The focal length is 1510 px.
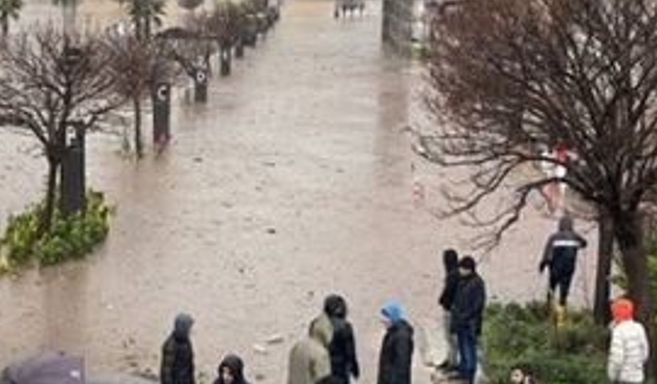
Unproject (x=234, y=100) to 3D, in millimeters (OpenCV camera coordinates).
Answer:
(-2937, -2858, 47275)

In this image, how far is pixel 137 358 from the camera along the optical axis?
53.2 ft

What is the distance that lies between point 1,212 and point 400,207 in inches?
277

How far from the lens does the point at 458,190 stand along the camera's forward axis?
2960 centimetres

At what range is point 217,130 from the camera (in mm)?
38979

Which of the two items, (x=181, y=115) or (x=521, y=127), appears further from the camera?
(x=181, y=115)

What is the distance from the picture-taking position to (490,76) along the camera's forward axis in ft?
55.1

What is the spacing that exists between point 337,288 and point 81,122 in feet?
17.4

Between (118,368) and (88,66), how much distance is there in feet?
30.5

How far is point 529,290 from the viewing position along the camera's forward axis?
2046cm

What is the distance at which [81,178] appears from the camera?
22.9 m

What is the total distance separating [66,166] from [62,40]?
344 centimetres

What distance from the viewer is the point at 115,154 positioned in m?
32.5

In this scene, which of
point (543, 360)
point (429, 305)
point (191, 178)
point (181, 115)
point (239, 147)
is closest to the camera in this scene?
point (543, 360)

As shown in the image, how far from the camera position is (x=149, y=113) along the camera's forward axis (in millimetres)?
40061

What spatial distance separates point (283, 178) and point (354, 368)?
18.0 metres

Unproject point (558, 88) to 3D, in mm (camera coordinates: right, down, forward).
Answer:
(2353, -1061, 15902)

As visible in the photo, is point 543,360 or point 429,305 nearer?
point 543,360

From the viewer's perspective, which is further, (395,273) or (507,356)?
(395,273)

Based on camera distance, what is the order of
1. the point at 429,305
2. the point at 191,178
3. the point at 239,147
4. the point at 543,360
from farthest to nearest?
the point at 239,147, the point at 191,178, the point at 429,305, the point at 543,360

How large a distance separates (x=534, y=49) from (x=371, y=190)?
42.6 feet

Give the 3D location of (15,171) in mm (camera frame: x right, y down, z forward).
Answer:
(-6371, -430, 30372)

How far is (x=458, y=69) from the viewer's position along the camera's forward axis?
18.6 meters
